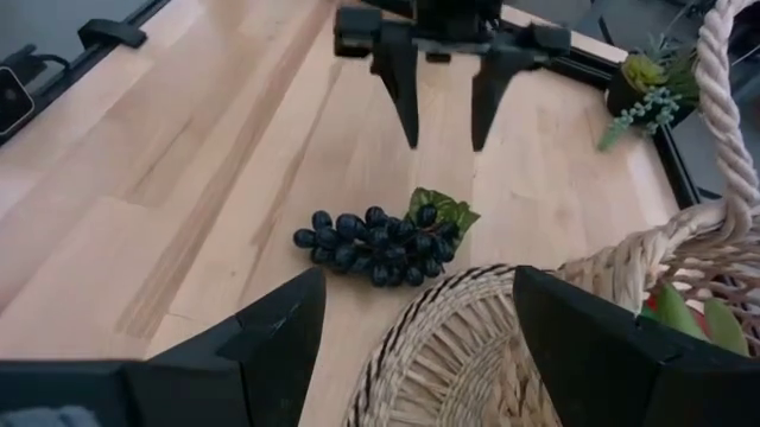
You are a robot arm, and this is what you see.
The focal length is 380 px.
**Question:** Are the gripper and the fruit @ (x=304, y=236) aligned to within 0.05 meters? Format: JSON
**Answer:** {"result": false}

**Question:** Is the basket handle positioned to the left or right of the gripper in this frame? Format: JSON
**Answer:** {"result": "right"}

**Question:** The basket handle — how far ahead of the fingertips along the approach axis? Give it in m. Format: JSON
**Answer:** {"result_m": 0.085}

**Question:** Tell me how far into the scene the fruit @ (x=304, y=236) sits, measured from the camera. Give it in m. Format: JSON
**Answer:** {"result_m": 0.313}

